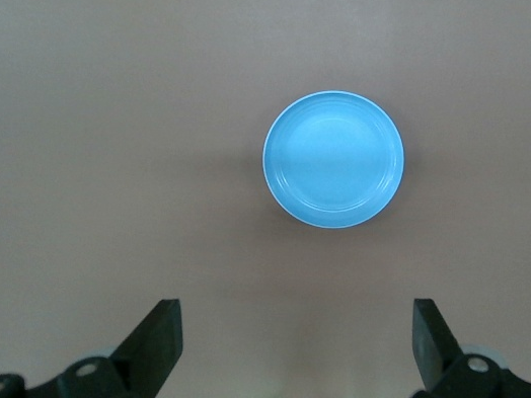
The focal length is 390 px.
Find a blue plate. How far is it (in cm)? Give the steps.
Position in the image: (332, 160)
Endpoints: (262, 159), (402, 159)
Size in pixels = 402 − 262 = 140 px
True size ≈ 19.6 cm
Depth = focal length × true size / size in pixels = 390 × 19.6 / 140 = 54.6 cm
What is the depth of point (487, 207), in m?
0.587
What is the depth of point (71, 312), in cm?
62.5
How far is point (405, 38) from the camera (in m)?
0.540
